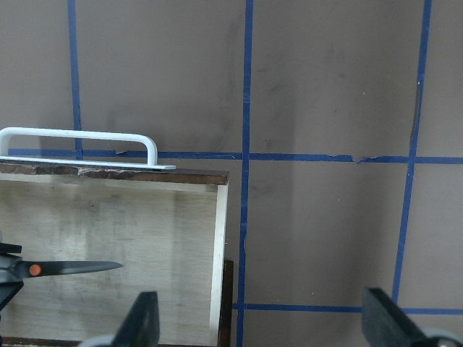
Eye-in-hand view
In this camera frame, the fingers aim at the handle at pixel [7, 133] once they move up.
With respect to the fingers, the handle at pixel [7, 133] is located on the left.
From the fingertips, the distance to the dark blade at pixel [26, 269] comes to 251 mm.
Moving straight along its axis, the tool tip reaches the level of the handle at pixel [7, 133] after 193 mm.
